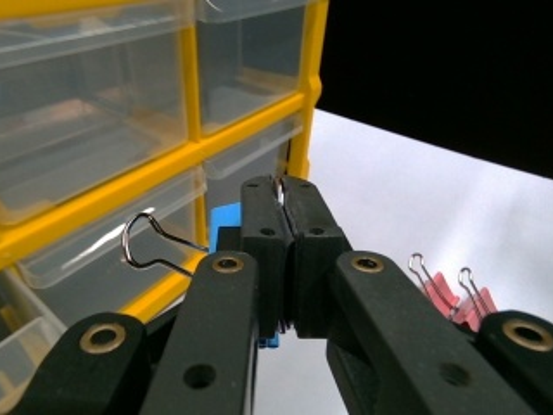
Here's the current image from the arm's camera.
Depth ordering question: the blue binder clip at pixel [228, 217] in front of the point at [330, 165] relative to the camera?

yes

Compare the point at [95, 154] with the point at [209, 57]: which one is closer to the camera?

the point at [95, 154]

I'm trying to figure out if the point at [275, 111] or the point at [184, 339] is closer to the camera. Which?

the point at [184, 339]

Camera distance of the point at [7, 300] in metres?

0.173m

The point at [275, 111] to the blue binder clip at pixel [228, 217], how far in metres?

0.186m

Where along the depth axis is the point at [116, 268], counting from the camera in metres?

0.222m

